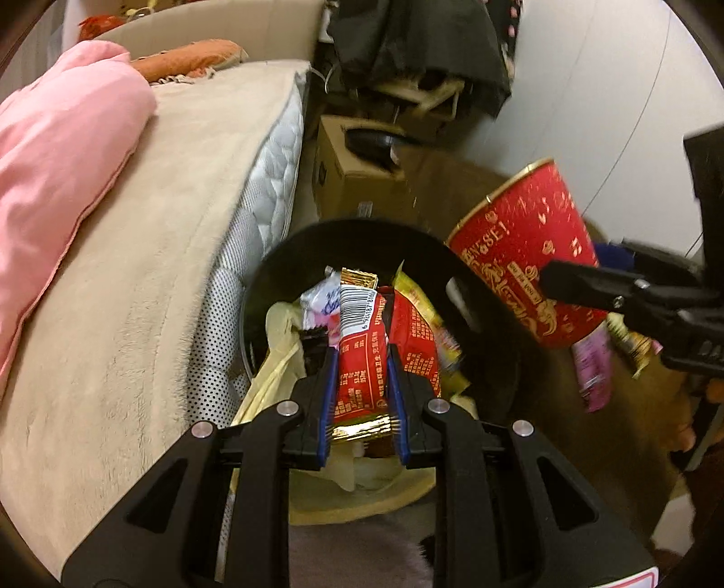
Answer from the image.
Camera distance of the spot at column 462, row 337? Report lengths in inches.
10.3 inches
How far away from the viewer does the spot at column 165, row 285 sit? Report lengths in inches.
5.5 inches
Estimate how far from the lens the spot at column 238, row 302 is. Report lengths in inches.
7.0 inches
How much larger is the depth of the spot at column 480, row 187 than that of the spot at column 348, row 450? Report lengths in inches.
7.7 inches
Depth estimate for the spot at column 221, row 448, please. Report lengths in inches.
2.5 inches
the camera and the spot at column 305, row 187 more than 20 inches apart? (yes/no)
yes
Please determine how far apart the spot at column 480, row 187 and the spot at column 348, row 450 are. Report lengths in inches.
13.1 inches
